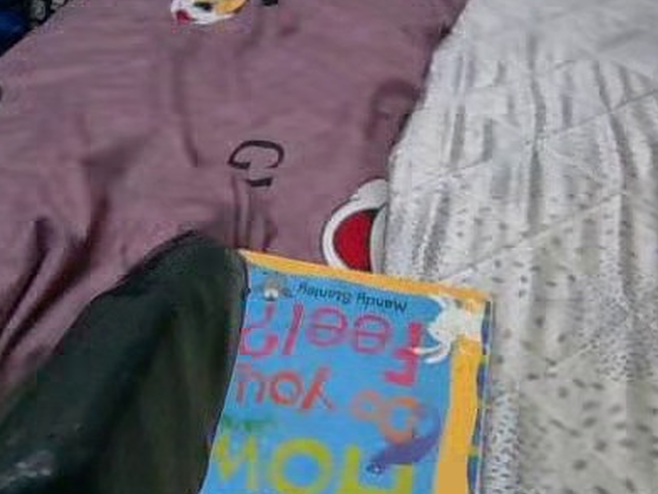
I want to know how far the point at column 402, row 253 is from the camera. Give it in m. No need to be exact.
about 0.48 m

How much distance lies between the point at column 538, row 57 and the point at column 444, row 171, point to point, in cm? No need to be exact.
about 24 cm

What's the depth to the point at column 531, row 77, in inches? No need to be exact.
about 26 in

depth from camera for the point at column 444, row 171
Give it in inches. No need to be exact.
about 22 in

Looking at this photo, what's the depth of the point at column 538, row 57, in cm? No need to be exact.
about 70 cm

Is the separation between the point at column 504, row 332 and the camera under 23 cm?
no

